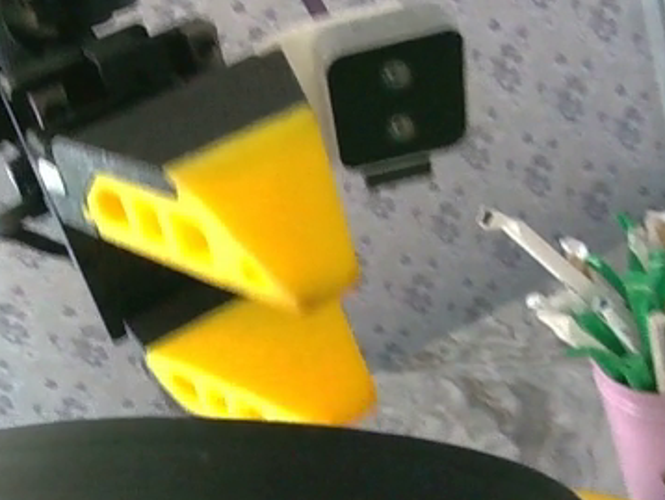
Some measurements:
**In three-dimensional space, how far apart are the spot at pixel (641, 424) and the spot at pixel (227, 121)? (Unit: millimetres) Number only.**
391

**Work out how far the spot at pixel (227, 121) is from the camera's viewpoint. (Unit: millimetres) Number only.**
150

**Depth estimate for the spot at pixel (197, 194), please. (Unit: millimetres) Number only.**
137

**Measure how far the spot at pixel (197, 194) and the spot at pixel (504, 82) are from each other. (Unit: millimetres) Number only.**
704

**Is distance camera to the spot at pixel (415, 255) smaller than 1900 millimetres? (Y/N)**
Y

